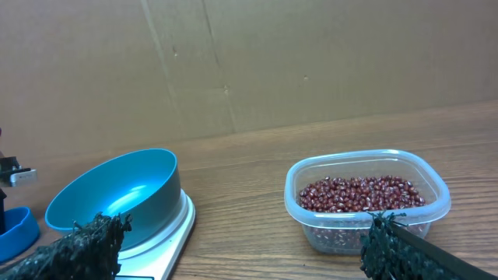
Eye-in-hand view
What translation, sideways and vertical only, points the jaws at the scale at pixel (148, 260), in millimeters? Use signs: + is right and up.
[-121, -190]
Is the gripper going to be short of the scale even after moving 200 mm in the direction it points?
no
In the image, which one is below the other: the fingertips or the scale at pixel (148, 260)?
the scale at pixel (148, 260)
